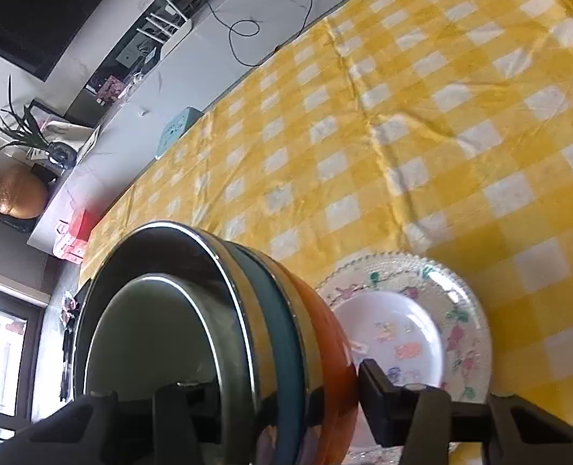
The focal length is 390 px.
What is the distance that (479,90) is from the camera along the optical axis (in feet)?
0.948

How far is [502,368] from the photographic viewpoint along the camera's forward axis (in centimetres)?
19.4

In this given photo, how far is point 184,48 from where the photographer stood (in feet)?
4.849

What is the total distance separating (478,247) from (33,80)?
7.080 ft

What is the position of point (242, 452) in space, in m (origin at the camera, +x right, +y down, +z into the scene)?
(-0.011, 0.054, 0.088)

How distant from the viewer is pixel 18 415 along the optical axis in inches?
73.65

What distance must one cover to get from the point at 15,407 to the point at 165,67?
2.139 meters

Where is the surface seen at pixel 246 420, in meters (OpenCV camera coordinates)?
(-0.010, 0.046, 0.091)

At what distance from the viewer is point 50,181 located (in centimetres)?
218.1

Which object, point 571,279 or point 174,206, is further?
point 174,206

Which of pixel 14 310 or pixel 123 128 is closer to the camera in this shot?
pixel 123 128

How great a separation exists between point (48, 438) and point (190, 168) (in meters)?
0.535

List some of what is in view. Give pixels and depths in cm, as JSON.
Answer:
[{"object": "patterned plate", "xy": [465, 319], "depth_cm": 20.8}, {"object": "smaller white plate", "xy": [390, 335], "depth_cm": 23.6}]

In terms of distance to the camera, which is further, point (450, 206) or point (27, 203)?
point (27, 203)

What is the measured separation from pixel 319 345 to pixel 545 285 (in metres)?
0.165

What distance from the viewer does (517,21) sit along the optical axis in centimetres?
29.0

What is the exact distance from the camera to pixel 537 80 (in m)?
0.254

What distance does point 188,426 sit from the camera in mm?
74
